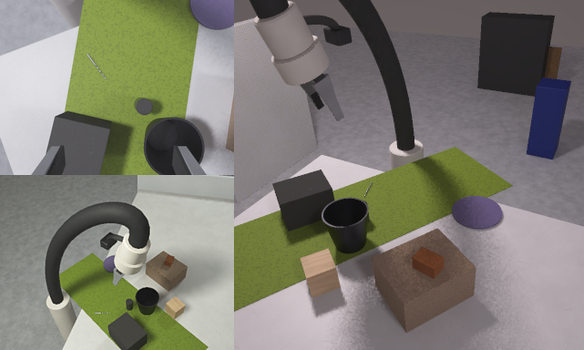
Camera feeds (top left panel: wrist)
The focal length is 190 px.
Would a 0.08 m advance of the TCP along its approach vector fall short of the box @ (80,152)? True or false? Answer: true
Would a 0.3 m advance of the TCP along its approach vector fall short of the drill bit @ (95,64)? True or false? Answer: false
Would a 0.2 m advance of the TCP along its approach vector fall short of the coaster @ (217,2)? True or false? Answer: true
Would a 0.33 m advance of the TCP along its approach vector fall short of the cup @ (166,142)? True or false? Answer: false
